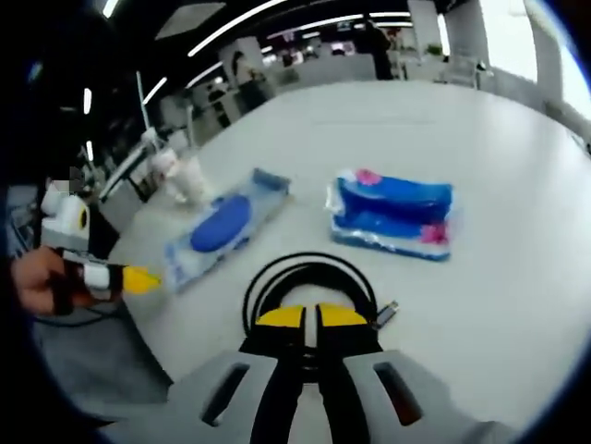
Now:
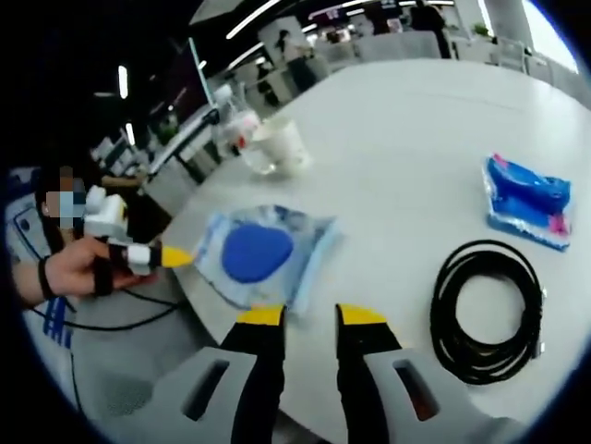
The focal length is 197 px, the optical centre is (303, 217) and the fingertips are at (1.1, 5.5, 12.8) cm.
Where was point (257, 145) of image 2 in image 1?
[171, 180]
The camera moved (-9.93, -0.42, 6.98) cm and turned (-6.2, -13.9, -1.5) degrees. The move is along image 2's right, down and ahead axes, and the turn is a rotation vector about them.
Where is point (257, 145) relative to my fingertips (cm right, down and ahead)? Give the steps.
In image 1: (171, 180)
Lens distortion: too large to triangulate
Estimated depth ≈ 26.1 cm
Right of the camera ≈ -6.6 cm
Down from the camera ≈ -10.2 cm
From the fingertips = (right, down, depth) − fingertips = (-6.6, -10.2, 26.1) − (1.1, 5.5, 12.8) = (-7.7, -15.7, 13.3) cm
Between the fingers? no
